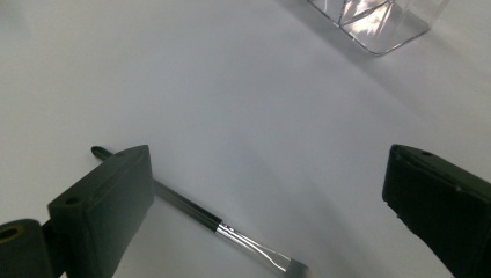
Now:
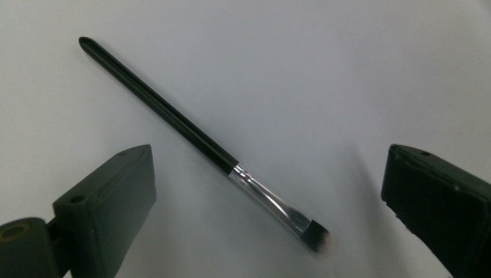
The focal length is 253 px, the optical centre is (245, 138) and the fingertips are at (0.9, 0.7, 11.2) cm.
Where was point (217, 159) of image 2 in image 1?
[204, 221]
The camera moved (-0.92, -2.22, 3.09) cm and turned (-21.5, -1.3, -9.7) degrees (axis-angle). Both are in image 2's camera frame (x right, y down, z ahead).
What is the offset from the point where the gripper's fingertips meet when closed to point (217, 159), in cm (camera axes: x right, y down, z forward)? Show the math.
Same point in image 1: (204, 221)
Lens distortion: small
Corrected for the turn = (204, 221) rotated by (21.5, 1.3, 9.7) degrees = (207, 116)
Disparity in y = 116 − 159 = -43 px
Pixels from centre = 116 − 138 = -22 px
Depth = (focal length × move down − pixels from centre × move ahead) ÷ disparity = (253 × (-2.22) − (-22) × 3.09) ÷ (-43) = (-561.66 − (-67.98)) ÷ (-43) = -493.68 ÷ (-43) = 11.5 cm
Right of the camera = (x − centre x) × depth ÷ focal length = (217 − 245) × 11.5 ÷ 253 = -1.3 cm
Down from the camera = (y − centre y) × depth ÷ focal length = (159 − 138) × 11.5 ÷ 253 = 1.0 cm
Offset = (right, down, depth) − fingertips = (-1.3, 1.0, 11.5) − (0.9, 0.7, 11.2) = (-2.2, 0.3, 0.3) cm
Would the fingertips close on that exact spot? maybe
